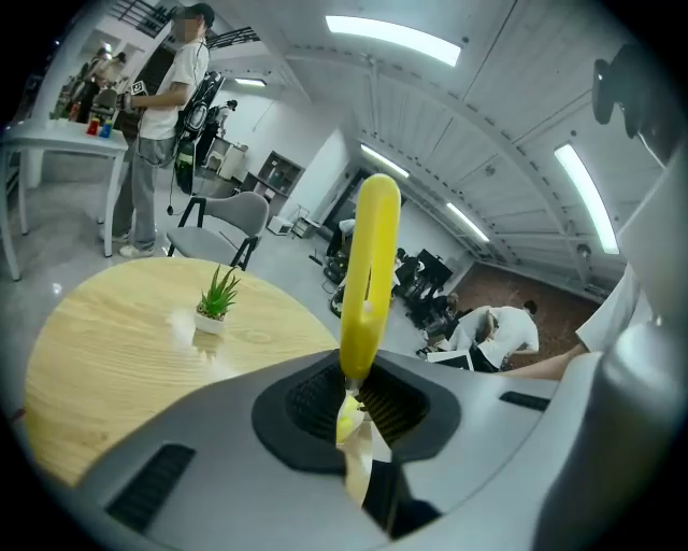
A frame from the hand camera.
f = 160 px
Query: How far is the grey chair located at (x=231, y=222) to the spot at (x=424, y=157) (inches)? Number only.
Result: 135.8
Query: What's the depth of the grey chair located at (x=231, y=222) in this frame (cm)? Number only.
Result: 95.9
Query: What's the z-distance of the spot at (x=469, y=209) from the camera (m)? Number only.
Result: 3.013
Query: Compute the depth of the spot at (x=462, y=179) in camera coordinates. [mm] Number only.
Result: 2390
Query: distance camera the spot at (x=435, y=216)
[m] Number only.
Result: 4.345
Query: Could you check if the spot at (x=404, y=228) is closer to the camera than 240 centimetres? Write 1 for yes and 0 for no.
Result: 0
